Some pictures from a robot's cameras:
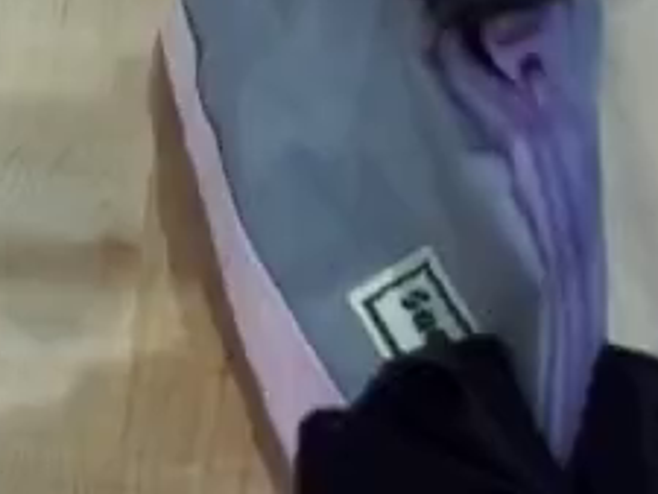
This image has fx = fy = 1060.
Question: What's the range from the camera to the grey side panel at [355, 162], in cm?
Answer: Approx. 21.3 centimeters

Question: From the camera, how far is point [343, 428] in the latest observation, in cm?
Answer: Approx. 15.9 centimeters

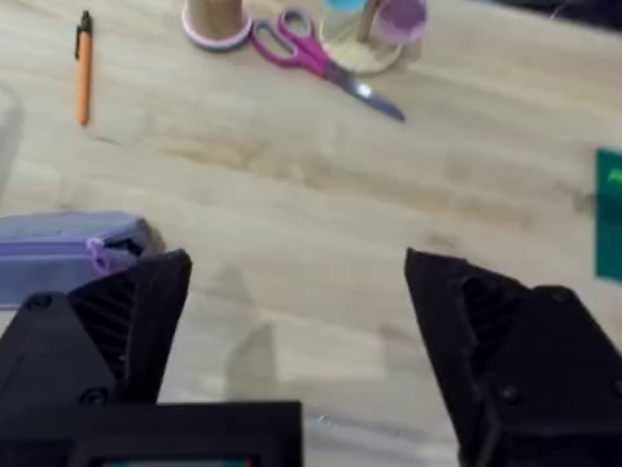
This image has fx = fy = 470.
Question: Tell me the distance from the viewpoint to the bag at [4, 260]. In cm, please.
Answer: Approx. 35.2 centimeters

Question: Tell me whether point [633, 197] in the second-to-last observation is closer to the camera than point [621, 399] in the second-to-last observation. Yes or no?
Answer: No

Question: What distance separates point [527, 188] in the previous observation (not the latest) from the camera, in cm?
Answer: Approx. 18.8 centimeters

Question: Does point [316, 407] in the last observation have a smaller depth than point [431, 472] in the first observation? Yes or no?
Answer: No

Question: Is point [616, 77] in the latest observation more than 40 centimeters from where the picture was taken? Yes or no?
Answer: Yes

